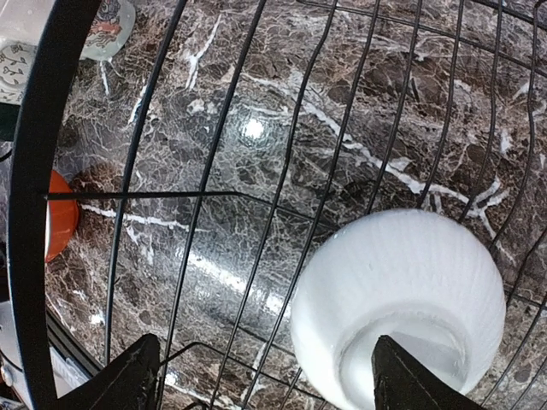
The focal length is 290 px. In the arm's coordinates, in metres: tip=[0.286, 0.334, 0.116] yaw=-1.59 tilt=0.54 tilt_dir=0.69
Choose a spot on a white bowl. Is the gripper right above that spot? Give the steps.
White bowl: pixel (405, 275)
Spot straight below the gripper: (291, 322)
Offset right in the image ≈ 0.046 m
Offset up in the image ≈ 0.026 m
Image right, in the arm's axes = (cos(yaw), sin(yaw)) = (cos(-1.59), sin(-1.59)) = (-0.019, -1.000)
Image up, in the arm's axes = (-sin(yaw), cos(yaw)) = (1.000, -0.019)
Move = offset right × image right + offset up × image up = 0.046 × (-0.019, -1.000) + 0.026 × (1.000, -0.019) = (0.025, -0.046) m
Goal = tip + move = (0.286, 0.334) + (0.025, -0.046) = (0.311, 0.288) m
Length of the move = √(0.025² + (-0.046)²) = 0.052 m
Lined up (within 0.02 m)? 0.052 ≥ 0.02, so no
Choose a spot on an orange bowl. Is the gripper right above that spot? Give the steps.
Orange bowl: pixel (61, 219)
Spot straight below the gripper: (291, 322)
Offset right in the image ≈ -0.250 m
Offset up in the image ≈ 0.032 m
Image right, in the arm's axes = (cos(yaw), sin(yaw)) = (cos(-1.59), sin(-1.59)) = (-0.019, -1.000)
Image up, in the arm's axes = (-sin(yaw), cos(yaw)) = (1.000, -0.019)
Move = offset right × image right + offset up × image up = -0.250 × (-0.019, -1.000) + 0.032 × (1.000, -0.019) = (0.037, 0.249) m
Goal = tip + move = (0.286, 0.334) + (0.037, 0.249) = (0.323, 0.583) m
Length of the move = √(0.037² + 0.249²) = 0.252 m
Lined up (within 0.02 m)? 0.252 ≥ 0.02, so no
